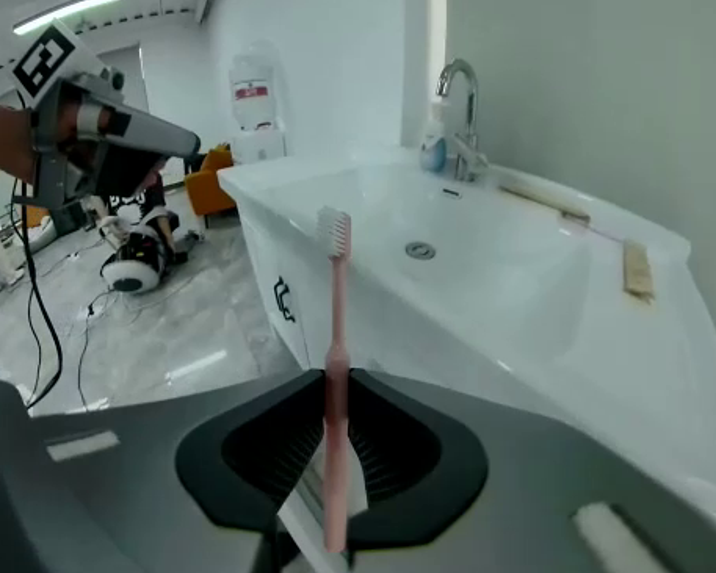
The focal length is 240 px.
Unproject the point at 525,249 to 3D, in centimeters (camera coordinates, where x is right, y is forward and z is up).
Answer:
(32.6, 40.8, 6.4)

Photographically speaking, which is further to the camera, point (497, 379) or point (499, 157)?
point (499, 157)

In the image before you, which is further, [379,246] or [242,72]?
[242,72]

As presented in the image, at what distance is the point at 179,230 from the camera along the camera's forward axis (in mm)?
1907

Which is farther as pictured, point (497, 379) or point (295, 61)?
point (295, 61)

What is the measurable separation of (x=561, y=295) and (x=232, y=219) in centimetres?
250.6

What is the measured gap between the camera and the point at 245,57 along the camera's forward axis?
0.90 meters

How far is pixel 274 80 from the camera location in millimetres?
1055

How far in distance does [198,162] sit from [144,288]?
148.2 centimetres

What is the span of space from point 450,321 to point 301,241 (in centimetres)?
20.1

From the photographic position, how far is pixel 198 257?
5.243 ft

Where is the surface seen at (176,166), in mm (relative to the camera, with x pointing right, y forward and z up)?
(-3070, 3036, 1970)

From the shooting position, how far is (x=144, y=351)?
3.037ft

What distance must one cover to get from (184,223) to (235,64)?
1723 millimetres

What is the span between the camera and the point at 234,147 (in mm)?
1262

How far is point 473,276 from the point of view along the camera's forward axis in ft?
1.44

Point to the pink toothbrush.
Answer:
(336,334)

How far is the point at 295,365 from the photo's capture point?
3.182 ft
